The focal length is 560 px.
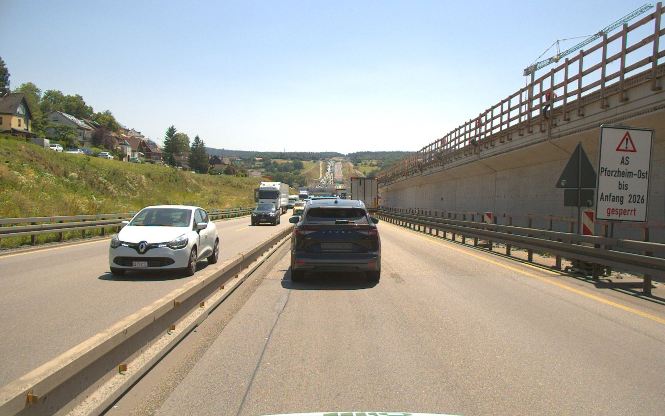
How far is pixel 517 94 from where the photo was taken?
25.1m

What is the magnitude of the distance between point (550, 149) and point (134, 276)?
55.7 ft

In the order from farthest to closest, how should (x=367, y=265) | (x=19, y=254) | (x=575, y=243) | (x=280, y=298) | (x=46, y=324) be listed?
(x=19, y=254), (x=575, y=243), (x=367, y=265), (x=280, y=298), (x=46, y=324)

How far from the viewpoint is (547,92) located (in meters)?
21.6

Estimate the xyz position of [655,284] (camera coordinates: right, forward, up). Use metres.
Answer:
(6.55, 11.52, -1.57)

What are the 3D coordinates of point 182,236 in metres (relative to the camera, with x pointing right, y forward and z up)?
(-3.45, 12.37, -0.68)

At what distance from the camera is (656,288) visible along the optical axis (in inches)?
423

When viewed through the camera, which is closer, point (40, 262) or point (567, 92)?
point (40, 262)

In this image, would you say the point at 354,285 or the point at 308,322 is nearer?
the point at 308,322

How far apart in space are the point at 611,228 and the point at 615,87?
4.67 m

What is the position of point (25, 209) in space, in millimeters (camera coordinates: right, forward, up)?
(-13559, 24283, -183)

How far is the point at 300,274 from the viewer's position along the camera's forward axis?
10636 millimetres

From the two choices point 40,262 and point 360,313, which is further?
point 40,262

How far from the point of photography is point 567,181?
45.4 ft

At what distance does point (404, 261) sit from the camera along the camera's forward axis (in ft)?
50.5

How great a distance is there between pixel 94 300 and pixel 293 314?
3454 millimetres

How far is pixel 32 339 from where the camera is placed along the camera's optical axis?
6.27 metres

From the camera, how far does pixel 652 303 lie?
921 cm

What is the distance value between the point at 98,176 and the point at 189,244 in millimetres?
48937

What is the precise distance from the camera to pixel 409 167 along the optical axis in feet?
193

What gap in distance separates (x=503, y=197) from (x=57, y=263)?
23.0m

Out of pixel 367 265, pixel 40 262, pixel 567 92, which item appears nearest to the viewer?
pixel 367 265

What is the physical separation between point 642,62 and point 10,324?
15.6 m
